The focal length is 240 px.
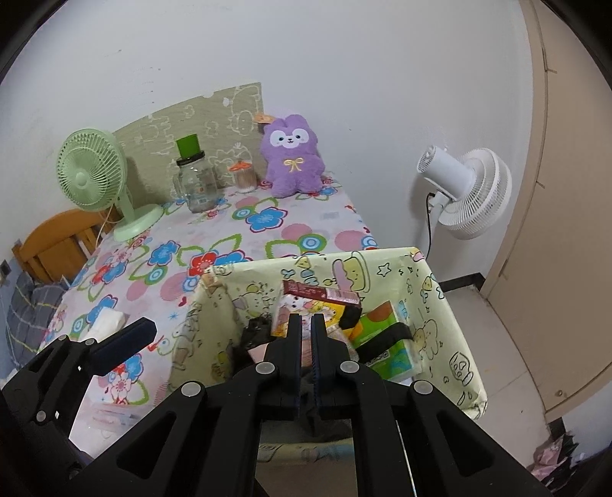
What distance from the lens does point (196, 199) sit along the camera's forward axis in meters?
0.501

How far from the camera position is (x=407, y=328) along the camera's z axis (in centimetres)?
18.8

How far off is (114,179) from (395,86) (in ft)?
2.493

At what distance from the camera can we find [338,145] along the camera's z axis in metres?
0.605

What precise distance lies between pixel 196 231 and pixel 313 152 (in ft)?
1.057

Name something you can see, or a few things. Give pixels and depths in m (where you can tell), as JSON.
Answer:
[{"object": "purple plush bunny", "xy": [292, 155], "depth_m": 0.493}, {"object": "yellow cartoon-print fabric bin", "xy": [432, 306], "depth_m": 0.159}, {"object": "white tissue pack", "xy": [109, 321], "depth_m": 0.257}, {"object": "wooden chair", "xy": [57, 241]}, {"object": "cartoon tissue pack", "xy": [306, 306], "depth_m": 0.192}, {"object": "green tissue pack", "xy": [400, 359], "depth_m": 0.166}]

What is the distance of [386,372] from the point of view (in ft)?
0.549

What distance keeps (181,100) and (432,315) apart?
2.307ft

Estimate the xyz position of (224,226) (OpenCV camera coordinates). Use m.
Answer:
(-0.163, -0.074, 0.460)

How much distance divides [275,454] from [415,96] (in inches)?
31.47

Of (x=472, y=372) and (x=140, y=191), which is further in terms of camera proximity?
(x=140, y=191)

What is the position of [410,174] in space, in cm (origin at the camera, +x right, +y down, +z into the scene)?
(34.9, -28.9, 67.9)

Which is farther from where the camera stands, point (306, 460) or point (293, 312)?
point (293, 312)

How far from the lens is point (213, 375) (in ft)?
0.540

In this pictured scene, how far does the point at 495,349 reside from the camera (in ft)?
2.713

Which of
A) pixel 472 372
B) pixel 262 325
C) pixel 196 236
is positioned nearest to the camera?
pixel 472 372

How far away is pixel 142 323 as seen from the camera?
121 mm

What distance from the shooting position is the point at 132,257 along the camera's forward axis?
0.423m
